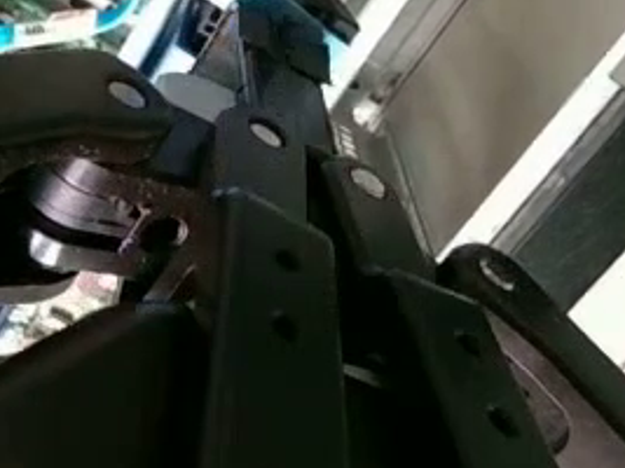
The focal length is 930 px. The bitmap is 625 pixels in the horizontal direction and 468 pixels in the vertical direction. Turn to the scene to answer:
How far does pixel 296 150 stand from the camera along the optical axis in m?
0.13

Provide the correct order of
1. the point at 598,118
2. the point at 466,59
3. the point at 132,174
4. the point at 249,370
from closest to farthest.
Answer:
the point at 249,370 → the point at 132,174 → the point at 598,118 → the point at 466,59

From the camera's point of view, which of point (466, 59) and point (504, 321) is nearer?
point (504, 321)

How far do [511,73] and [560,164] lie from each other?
88 millimetres

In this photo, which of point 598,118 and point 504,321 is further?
point 598,118

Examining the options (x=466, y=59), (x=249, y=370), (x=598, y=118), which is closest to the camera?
(x=249, y=370)

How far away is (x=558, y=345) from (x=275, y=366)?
0.05 meters

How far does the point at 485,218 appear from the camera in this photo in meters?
0.20

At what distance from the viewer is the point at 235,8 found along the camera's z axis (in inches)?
6.24

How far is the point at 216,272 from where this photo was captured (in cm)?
8.8

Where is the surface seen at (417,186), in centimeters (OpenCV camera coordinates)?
(3.2, -1.6, 29.7)

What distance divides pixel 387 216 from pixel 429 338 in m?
0.04

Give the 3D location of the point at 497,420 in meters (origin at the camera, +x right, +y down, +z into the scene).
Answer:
(0.017, 0.017, 0.092)

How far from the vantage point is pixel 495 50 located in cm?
28.9

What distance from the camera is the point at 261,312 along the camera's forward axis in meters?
0.09

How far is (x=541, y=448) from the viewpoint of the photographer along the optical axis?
0.296 feet

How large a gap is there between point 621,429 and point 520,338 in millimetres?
15

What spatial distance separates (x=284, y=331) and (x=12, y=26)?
0.22 m

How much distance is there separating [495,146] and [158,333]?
7.50 inches

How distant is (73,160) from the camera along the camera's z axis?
4.11 inches

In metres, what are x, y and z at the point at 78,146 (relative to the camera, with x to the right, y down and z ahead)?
(-0.027, -0.010, 0.103)

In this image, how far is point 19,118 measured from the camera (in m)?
0.10

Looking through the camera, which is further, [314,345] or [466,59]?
[466,59]
